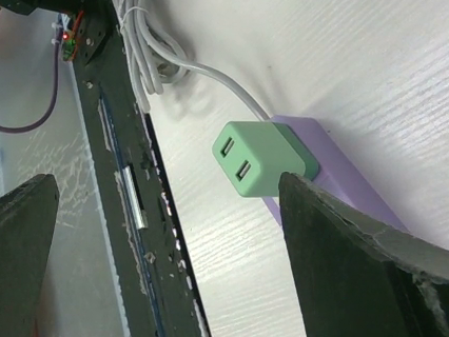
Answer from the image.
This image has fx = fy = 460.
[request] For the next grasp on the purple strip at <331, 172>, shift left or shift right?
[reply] right
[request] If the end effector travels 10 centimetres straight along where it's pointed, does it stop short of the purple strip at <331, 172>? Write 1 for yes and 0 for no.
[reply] 0
